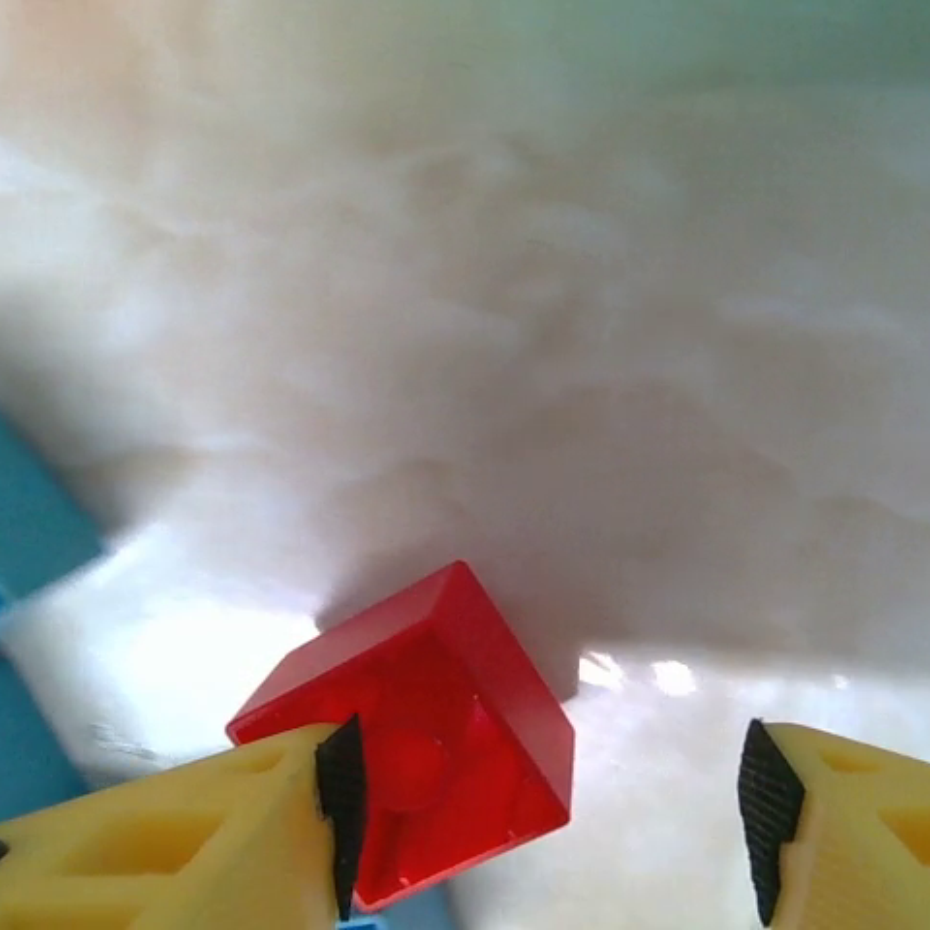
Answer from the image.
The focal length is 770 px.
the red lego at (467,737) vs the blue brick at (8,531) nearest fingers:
The red lego
